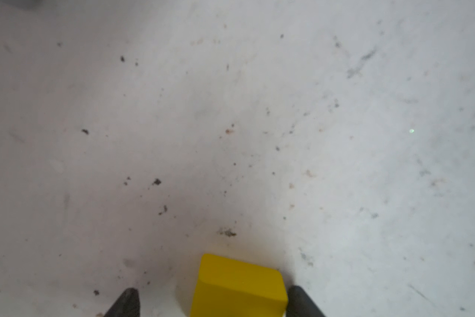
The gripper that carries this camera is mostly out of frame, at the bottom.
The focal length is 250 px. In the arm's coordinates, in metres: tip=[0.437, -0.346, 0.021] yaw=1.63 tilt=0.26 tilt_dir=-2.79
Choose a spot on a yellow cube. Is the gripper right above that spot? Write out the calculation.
Yellow cube: pixel (239, 305)
Where the gripper would land: (211, 305)
Gap right in the image ≈ 0.010 m
Gap up in the image ≈ 0.009 m
Image right, in the arm's axes = (cos(yaw), sin(yaw)) = (cos(1.63), sin(1.63)) = (-0.059, 0.998)
Image up, in the arm's axes = (-sin(yaw), cos(yaw)) = (-0.998, -0.059)
Move = gap right * image right + gap up * image up = 0.010 * (-0.059, 0.998) + 0.009 * (-0.998, -0.059) = (-0.010, 0.009) m
Goal = tip + move = (0.437, -0.346) + (-0.010, 0.009) = (0.427, -0.337) m
Length of the move = sqrt((-0.010)^2 + 0.009^2) = 0.013 m
Lined up (within 0.02 m)? 0.013 < 0.02, so yes
